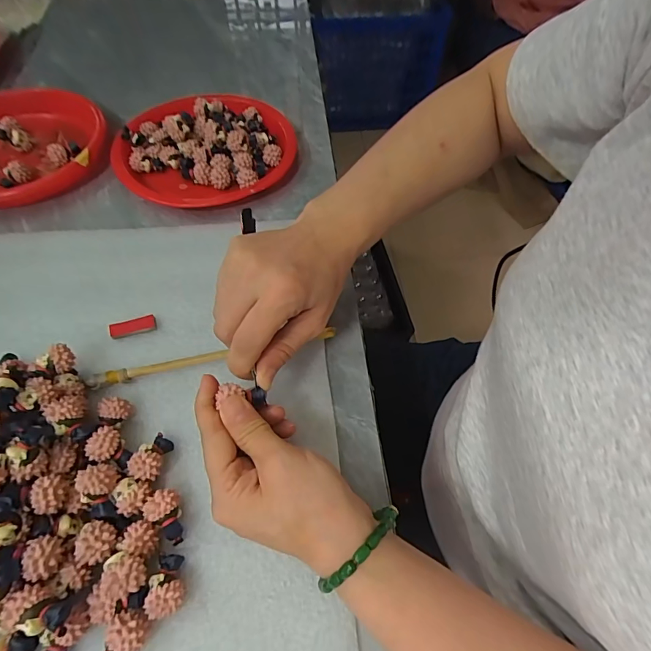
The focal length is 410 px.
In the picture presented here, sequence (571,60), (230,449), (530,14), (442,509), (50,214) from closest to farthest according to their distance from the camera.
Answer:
1. (230,449)
2. (571,60)
3. (442,509)
4. (50,214)
5. (530,14)

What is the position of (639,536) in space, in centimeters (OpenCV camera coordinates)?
(11.7, 7.9, 15.4)

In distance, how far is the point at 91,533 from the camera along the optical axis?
22.1 centimetres

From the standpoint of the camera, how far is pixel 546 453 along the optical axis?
0.20 m

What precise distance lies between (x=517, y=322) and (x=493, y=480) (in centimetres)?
11.8

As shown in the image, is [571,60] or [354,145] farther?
[354,145]

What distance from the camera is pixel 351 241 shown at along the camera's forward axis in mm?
276

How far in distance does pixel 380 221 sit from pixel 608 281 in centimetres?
14.6

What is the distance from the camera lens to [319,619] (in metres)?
0.22

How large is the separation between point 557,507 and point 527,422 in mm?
44

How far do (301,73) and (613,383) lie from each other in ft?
1.74

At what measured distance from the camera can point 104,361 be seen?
30.7 cm

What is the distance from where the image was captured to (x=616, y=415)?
17.8 cm

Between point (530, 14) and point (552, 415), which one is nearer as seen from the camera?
point (552, 415)

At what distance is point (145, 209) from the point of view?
0.40m

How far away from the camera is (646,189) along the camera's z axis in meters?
0.18

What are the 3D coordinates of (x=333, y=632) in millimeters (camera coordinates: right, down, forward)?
(5, 165, 221)

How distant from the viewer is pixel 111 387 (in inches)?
11.57

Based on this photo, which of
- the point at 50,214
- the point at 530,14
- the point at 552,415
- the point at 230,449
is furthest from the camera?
the point at 530,14

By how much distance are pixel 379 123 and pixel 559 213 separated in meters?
1.81

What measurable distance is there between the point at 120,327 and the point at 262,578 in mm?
205

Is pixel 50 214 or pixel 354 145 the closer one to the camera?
pixel 50 214

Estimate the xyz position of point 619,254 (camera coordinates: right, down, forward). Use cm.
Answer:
(13.2, -3.2, 18.4)
